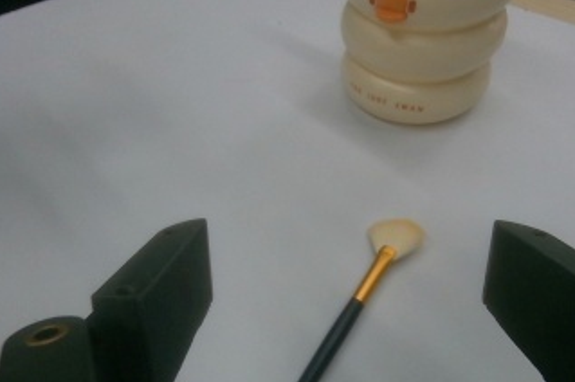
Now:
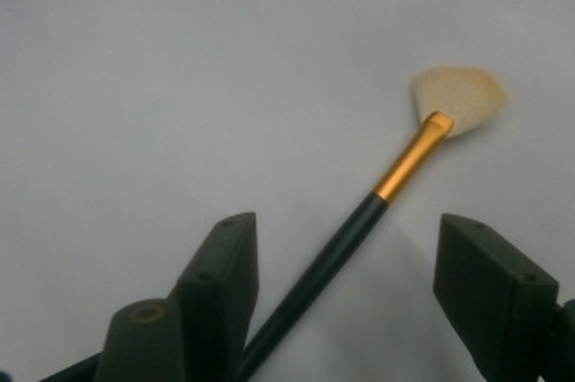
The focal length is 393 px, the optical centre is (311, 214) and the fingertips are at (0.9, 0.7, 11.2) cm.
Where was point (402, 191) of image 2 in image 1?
[372, 295]
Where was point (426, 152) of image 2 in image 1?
[382, 270]
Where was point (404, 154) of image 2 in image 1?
[369, 272]
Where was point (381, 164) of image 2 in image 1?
[353, 282]
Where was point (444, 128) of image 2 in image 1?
[391, 255]
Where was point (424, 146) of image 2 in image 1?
[380, 266]
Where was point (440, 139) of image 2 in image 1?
[389, 262]
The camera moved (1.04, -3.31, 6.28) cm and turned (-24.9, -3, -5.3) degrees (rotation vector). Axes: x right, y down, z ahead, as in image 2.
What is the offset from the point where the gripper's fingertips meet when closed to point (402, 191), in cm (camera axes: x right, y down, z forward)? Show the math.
In image 1: (372, 295)
Lens distortion: small
Without the rotation = (372, 295) rotated by (24.9, 3, 5.3) degrees = (394, 128)
Disparity in y = 128 - 191 = -63 px
Pixels from centre = 128 - 214 = -86 px
Depth = (focal length * move down - pixels from centre * move ahead) / disparity = (393 * (-3.31) - (-86) * 6.28) / (-63) = (-1300.83 - (-540.08)) / (-63) = -760.75 / (-63) = 12.1 cm
Right of the camera = (x - centre x) * depth / focal length = (402 - 311) * 12.1 / 393 = 2.8 cm
Down from the camera = (y - centre y) * depth / focal length = (191 - 214) * 12.1 / 393 = -0.7 cm
From the fingertips = (right, down, depth) - fingertips = (2.8, -0.7, 12.1) - (0.9, 0.7, 11.2) = (1.9, -1.4, 0.9) cm
Is that point where the fingertips would close? maybe
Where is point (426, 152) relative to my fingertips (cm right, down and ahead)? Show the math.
In image 1: (382, 270)
Lens distortion: small
Without the rotation = (382, 270) rotated by (24.9, 3, 5.3) degrees = (409, 103)
Disparity in y = 103 - 152 = -49 px
Pixels from centre = 103 - 214 = -111 px
Depth = (focal length * move down - pixels from centre * move ahead) / disparity = (393 * (-3.31) - (-111) * 6.28) / (-49) = (-1300.83 - (-697.08)) / (-49) = -603.75 / (-49) = 12.3 cm
Right of the camera = (x - centre x) * depth / focal length = (426 - 311) * 12.3 / 393 = 3.6 cm
Down from the camera = (y - centre y) * depth / focal length = (152 - 214) * 12.3 / 393 = -1.9 cm
From the fingertips = (right, down, depth) - fingertips = (3.6, -1.9, 12.3) - (0.9, 0.7, 11.2) = (2.7, -2.6, 1.1) cm
Is that point where the fingertips would close? no
